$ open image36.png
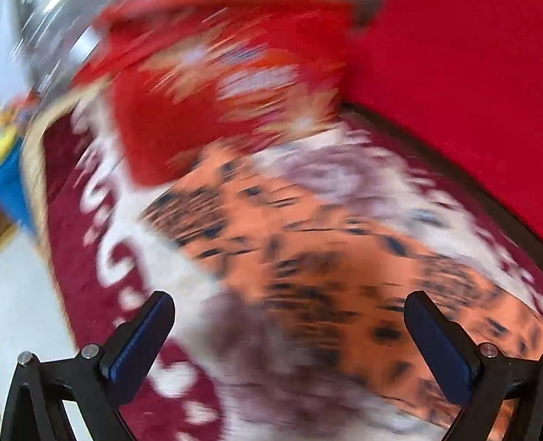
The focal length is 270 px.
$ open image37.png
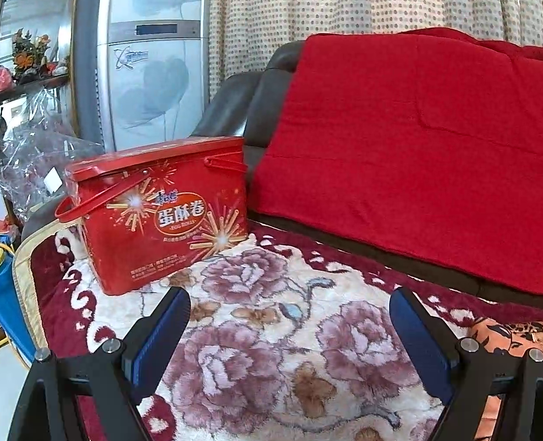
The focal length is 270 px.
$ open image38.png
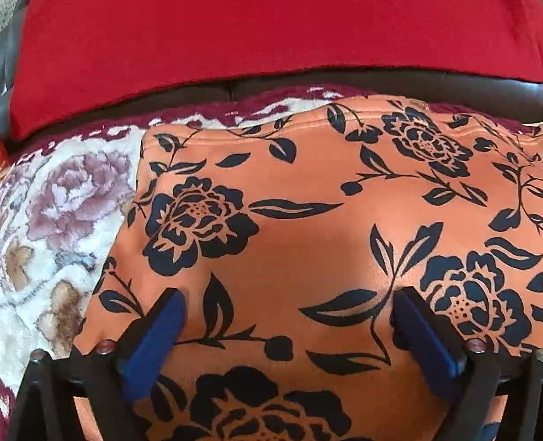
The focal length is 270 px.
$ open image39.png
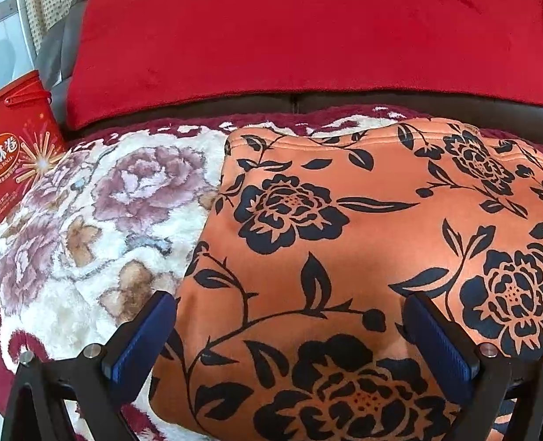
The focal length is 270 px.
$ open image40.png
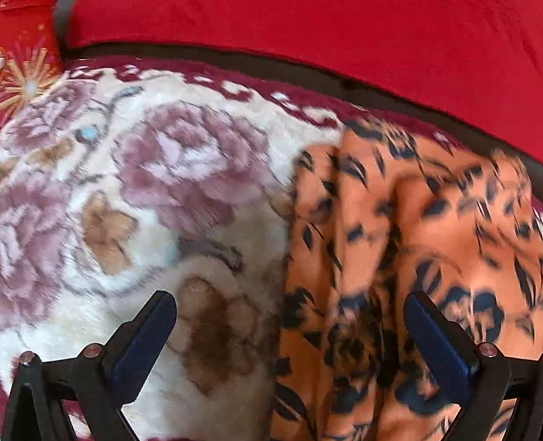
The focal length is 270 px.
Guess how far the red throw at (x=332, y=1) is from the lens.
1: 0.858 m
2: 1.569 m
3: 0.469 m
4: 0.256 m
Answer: 4
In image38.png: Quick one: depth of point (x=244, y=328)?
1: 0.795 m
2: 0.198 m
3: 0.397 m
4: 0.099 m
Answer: 4
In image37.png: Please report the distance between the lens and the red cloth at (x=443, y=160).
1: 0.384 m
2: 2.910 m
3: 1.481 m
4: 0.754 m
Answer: 1
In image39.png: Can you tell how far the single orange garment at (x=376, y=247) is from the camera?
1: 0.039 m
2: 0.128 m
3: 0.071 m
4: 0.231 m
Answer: 2
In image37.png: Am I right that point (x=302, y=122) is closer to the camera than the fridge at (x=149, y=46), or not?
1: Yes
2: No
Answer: 1
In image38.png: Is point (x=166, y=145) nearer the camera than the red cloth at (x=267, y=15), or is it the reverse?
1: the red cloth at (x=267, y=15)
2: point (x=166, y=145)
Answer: 2
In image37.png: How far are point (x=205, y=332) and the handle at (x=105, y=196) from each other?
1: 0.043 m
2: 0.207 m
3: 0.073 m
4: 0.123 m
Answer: 2
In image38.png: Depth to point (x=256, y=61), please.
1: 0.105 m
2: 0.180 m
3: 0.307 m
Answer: 3
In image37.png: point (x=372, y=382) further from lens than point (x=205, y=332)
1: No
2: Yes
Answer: 1
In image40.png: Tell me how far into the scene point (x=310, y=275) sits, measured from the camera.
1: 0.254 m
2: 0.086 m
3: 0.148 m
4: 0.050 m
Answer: 3
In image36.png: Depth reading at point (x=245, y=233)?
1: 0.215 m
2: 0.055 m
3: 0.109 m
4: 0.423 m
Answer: 1
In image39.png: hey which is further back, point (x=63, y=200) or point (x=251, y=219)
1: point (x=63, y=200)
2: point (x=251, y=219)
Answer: 1
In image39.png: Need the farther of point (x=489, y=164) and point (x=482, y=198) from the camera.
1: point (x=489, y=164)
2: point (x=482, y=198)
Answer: 1
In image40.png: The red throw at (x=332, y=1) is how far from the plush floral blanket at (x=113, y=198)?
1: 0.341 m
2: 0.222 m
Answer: 1
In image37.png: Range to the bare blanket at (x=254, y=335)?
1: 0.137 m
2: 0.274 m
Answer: 2
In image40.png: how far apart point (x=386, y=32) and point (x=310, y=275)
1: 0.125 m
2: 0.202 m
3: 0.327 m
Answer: 3
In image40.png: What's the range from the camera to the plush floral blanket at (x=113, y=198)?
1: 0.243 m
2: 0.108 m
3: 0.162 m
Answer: 3
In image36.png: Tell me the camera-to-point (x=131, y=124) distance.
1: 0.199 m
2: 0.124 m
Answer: 1
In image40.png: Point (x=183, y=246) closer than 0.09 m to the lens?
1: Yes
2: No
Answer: 2
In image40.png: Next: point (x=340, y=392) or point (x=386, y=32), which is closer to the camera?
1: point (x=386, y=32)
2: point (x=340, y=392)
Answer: 2
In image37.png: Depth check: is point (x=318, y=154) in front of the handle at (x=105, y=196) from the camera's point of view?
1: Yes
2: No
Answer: 2
